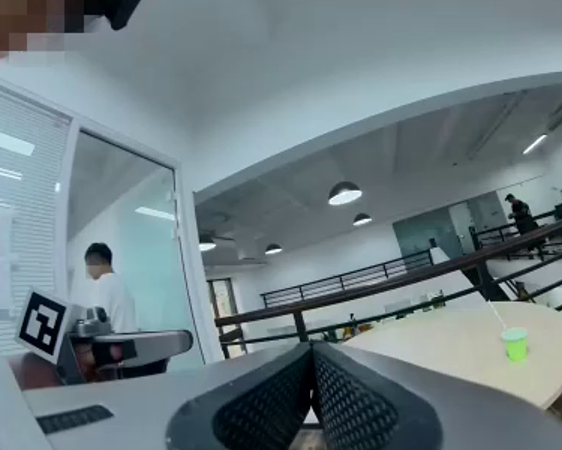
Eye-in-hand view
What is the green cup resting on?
The green cup is on the light-coloured table.
So which is further, the spot at pixel <171, 102> or the table near <465, 342>?
the spot at pixel <171, 102>
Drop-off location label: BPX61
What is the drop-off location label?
The drop-off location label is BPX61.
Quick one: depth of the spot at pixel <177, 191>?
193 centimeters
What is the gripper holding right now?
Nothing.
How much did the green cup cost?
The photo can't show what the green cup cost.
